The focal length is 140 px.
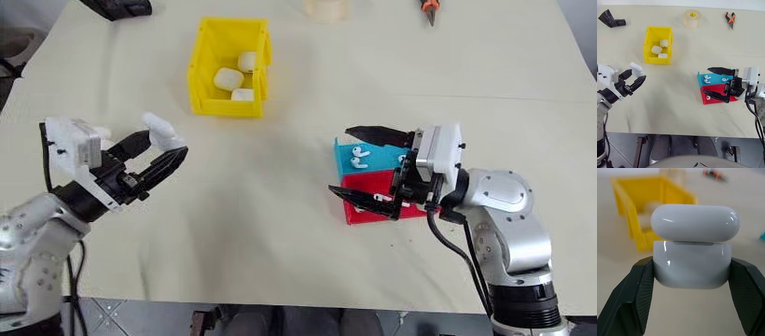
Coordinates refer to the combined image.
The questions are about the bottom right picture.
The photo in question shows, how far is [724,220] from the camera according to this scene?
77 millimetres

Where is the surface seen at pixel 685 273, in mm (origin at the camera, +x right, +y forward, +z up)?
(3, 86, -14)

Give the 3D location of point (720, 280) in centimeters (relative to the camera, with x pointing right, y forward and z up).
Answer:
(2.5, 8.6, -1.8)

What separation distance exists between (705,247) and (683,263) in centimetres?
1.7

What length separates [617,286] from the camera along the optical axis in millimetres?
65

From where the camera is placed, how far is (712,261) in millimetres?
85

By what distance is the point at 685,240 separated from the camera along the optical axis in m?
0.084

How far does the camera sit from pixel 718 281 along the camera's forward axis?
0.281ft

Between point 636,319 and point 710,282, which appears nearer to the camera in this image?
point 636,319

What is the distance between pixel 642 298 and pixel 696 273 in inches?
1.39

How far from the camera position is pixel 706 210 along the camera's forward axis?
79mm

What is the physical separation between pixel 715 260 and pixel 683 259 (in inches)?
0.79

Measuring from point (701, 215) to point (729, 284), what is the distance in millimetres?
49

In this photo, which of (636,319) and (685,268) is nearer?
(636,319)

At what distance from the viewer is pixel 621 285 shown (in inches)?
2.55

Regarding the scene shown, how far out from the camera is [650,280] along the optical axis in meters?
0.083

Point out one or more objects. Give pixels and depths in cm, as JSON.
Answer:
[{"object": "case", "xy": [693, 253], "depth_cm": 8.6}]
